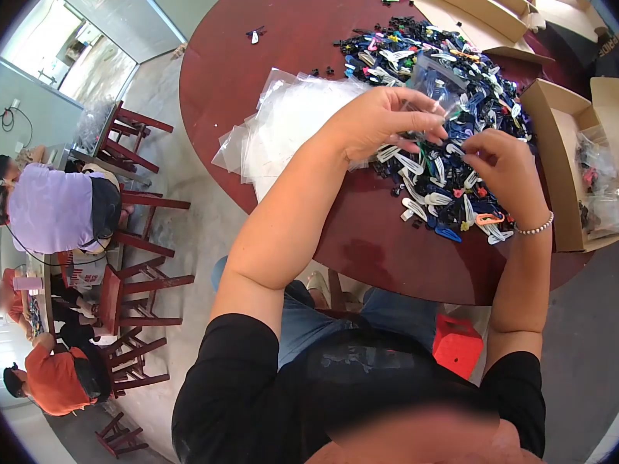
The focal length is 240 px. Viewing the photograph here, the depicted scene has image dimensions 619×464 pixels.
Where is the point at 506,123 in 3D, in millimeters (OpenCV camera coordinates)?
(331, -186, 267)

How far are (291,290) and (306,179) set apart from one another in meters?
0.626

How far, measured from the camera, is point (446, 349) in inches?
30.20

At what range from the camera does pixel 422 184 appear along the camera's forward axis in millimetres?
305

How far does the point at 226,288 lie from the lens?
0.282 m

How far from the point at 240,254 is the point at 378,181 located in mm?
211

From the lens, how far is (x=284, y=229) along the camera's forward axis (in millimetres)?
263

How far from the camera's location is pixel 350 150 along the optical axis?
24.0 centimetres

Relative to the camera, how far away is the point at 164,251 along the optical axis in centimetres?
131.3

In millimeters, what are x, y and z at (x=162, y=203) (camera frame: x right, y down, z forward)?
(-851, -165, 1183)

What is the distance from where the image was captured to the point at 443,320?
3.087 ft

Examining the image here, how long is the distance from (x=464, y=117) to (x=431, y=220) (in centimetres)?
16.4

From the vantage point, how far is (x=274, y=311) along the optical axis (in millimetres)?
291

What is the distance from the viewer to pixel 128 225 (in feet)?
4.208

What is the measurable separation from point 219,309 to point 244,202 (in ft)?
0.544

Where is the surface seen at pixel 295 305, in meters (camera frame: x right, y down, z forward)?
(-0.040, 0.206, 0.645)
